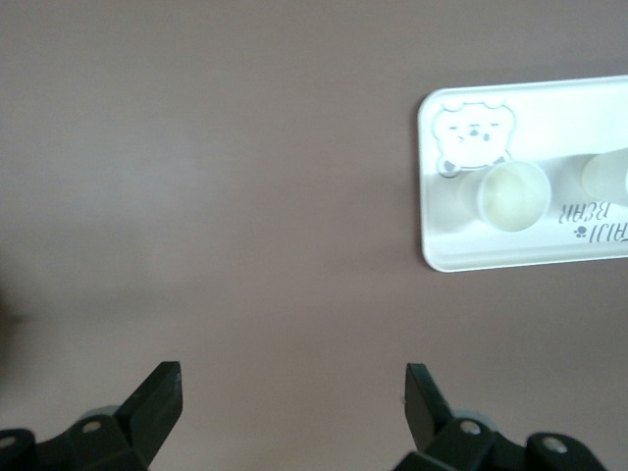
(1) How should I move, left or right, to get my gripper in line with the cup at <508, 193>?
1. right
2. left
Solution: 1.
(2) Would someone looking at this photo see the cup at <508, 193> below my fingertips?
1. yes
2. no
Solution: 2.
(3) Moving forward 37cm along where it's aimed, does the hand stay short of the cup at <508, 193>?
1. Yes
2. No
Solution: 2.
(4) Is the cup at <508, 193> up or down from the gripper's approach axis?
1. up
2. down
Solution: 1.
